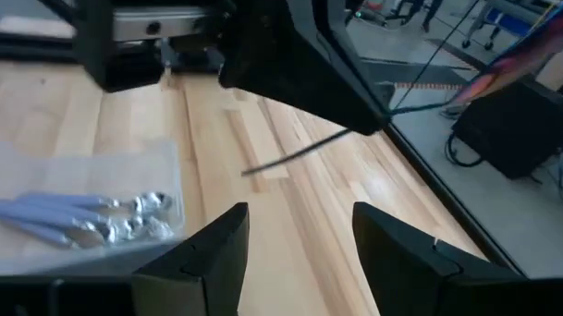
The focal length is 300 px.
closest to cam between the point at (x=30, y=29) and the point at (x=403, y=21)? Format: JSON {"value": "point at (x=30, y=29)"}
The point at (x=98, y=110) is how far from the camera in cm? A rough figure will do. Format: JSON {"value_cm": 47}
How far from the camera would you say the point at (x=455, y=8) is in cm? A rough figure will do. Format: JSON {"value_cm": 533}
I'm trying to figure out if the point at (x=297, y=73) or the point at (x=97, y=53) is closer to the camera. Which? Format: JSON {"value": "point at (x=97, y=53)"}
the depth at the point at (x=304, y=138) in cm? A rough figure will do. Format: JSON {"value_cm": 55}
